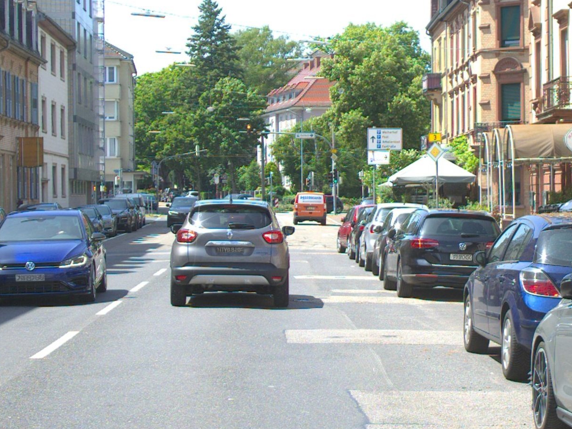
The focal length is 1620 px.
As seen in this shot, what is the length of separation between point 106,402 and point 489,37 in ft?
206

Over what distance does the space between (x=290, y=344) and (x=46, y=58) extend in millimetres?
55705

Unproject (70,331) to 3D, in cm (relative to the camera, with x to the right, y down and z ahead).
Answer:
(-257, 138, 1927)

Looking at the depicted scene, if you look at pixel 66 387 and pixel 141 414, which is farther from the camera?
pixel 66 387

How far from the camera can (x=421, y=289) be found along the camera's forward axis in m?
26.0

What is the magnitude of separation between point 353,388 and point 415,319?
338 inches

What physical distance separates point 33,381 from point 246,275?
9.07 m

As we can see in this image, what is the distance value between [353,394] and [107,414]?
96.9 inches

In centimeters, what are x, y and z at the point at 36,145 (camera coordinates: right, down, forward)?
(-1065, -293, 6920)

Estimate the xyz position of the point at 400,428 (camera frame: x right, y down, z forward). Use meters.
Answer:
(0.80, 1.49, 11.33)

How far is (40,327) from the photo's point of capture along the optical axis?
2042 cm

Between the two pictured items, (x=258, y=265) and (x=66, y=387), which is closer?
(x=66, y=387)

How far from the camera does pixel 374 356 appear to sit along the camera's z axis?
54.8ft

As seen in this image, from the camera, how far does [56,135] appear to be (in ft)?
248

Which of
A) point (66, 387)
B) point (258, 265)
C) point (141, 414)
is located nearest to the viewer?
point (141, 414)

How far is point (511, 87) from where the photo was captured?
70.8 metres

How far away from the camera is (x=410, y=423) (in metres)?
11.6

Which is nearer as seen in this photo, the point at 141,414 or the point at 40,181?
the point at 141,414

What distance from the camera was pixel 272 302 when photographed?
83.3 feet

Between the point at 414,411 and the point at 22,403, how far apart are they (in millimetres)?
2977

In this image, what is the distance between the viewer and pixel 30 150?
226 feet

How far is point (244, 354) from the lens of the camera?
16658 mm

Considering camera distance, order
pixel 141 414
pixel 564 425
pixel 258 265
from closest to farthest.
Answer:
pixel 564 425, pixel 141 414, pixel 258 265
